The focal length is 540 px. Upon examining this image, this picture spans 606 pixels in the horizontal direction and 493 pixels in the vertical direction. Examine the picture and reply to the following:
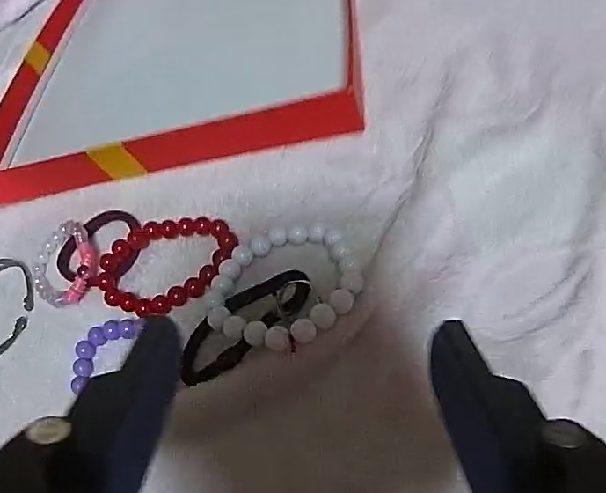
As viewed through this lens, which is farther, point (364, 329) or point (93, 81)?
point (93, 81)

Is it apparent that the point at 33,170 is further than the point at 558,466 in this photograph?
Yes

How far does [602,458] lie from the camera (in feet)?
0.232

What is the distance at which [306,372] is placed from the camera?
8.34 inches

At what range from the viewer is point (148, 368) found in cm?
10.0

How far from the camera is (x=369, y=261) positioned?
22.8cm

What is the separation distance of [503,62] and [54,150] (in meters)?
0.294

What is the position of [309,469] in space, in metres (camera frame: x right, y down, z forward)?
(0.002, 0.085, 0.194)

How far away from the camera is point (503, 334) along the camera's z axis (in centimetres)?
19.6

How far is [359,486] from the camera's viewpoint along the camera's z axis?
18.6 cm

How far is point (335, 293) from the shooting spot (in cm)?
22.2

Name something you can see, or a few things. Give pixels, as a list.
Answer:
- white bead bracelet [289,285]
- black hair tie [244,339]
- red bead bracelet [170,265]
- dark ring [99,242]

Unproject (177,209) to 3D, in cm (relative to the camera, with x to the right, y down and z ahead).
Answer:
(-6.7, -1.9, 28.1)

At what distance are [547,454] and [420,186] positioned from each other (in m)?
0.173

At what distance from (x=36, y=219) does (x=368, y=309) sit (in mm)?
227

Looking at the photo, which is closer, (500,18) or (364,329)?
(364,329)

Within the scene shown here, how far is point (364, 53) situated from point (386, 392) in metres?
0.197

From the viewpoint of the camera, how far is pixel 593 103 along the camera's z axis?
0.236 metres
